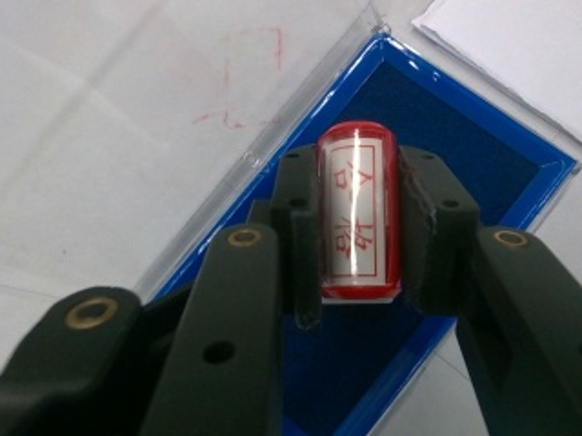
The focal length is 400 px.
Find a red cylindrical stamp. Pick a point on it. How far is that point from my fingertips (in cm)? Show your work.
Where the fingertips would meet: at (346, 201), depth ≈ 10.8 cm
Red cylindrical stamp: at (357, 146), depth ≈ 10.6 cm
Ahead = object depth - fingertip depth = 10.6 - 10.8 = -0.2 cm
Right of the fingertips ≈ 0.3 cm
Down from the fingertips ≈ -1.5 cm
Total distance = √(ahead² + right² + down²) = √((-0.2)² + 0.3² + (-1.5)²) = 1.5 cm
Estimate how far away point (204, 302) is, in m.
0.06
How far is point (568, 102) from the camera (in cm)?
14.6
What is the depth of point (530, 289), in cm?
6.6
